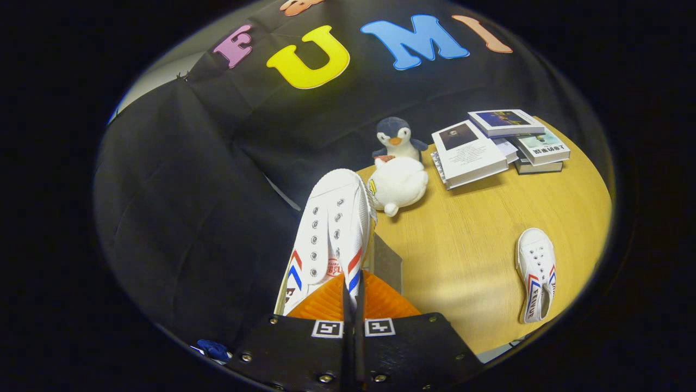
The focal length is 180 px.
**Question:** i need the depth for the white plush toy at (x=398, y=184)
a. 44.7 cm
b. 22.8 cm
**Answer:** a

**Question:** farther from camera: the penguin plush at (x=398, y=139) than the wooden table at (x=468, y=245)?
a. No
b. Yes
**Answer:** b

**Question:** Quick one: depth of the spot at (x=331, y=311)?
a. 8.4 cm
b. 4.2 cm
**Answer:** a

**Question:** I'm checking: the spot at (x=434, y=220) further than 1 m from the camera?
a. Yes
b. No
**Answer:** b

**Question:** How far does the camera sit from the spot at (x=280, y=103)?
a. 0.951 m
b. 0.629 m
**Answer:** b

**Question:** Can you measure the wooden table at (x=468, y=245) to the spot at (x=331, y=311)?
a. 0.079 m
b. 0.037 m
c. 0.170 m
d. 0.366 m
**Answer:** d

